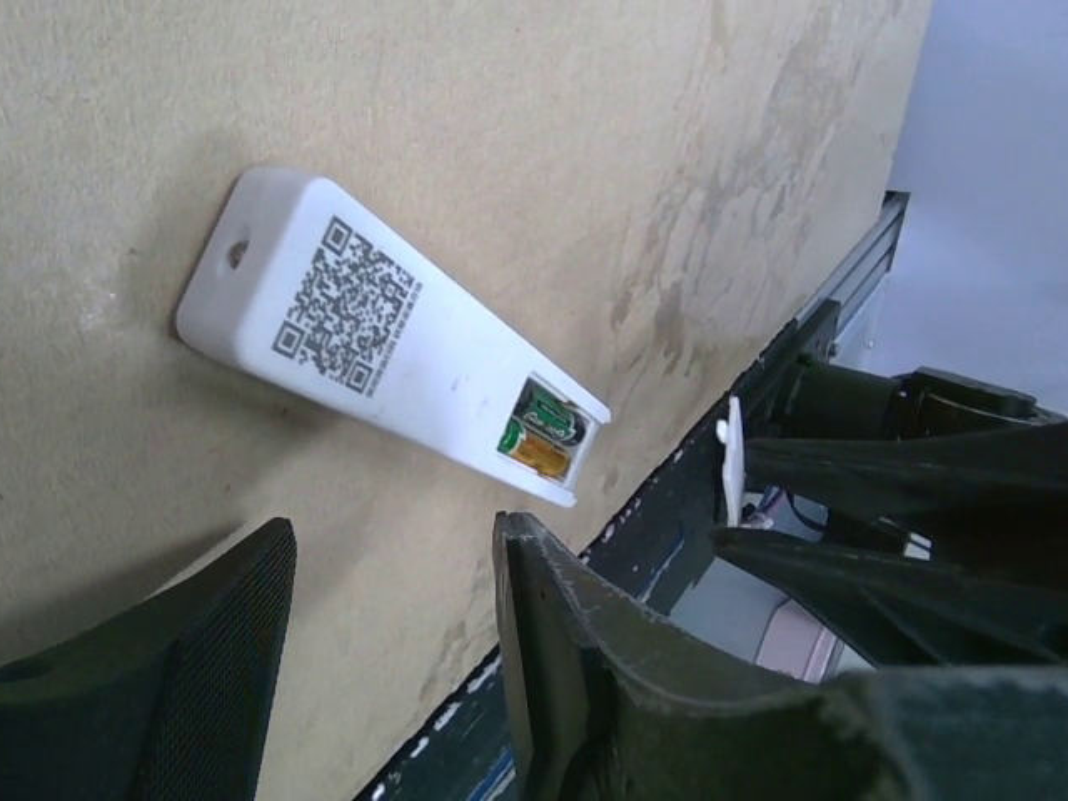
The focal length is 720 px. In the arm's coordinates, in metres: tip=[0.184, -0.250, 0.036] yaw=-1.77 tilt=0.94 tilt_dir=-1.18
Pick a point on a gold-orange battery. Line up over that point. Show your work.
Gold-orange battery: at (526, 446)
Where the gripper would land: (310, 479)
Offset right in the picture: about 0.061 m
Offset up in the picture: about -0.006 m, ignoring height (the point only appears above the landing spot because of the viewpoint)
Picture right, in the arm's axes = (cos(yaw), sin(yaw)) = (cos(-1.77), sin(-1.77)) = (-0.198, -0.980)
Picture up, in the arm's axes = (-sin(yaw), cos(yaw)) = (0.980, -0.198)
Move = offset right * picture right + offset up * picture up = 0.061 * (-0.198, -0.980) + (-0.006) * (0.980, -0.198) = (-0.018, -0.059) m
Goal = tip + move = (0.184, -0.250) + (-0.018, -0.059) = (0.166, -0.309) m
Distance to move = sqrt((-0.018)^2 + (-0.059)^2) = 0.062 m
Lined up before the move (within 0.02 m)? 0.062 >= 0.02, so no
